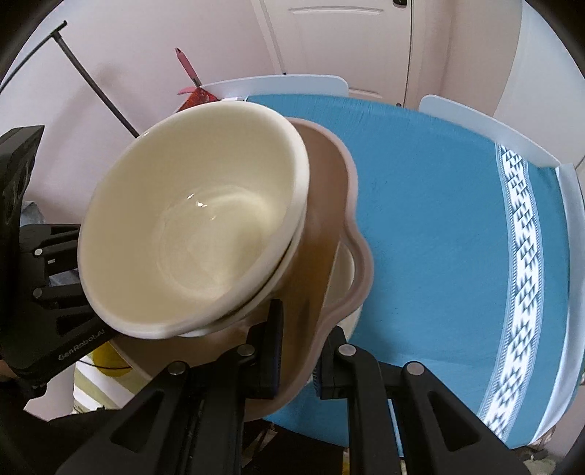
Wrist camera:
A straight line from the surface at column 147, row 78 to the surface at column 212, row 221 would be 754 millimeters long.
A straight line from the surface at column 292, row 97 to the surface at column 443, row 366 would be 385 millimeters long.
A straight line from the surface at column 463, row 218 to the surface at column 290, row 67 would be 1311 millimeters long.
Seen from the camera, the surface at column 443, row 366 lies at a depth of 135 millimeters.
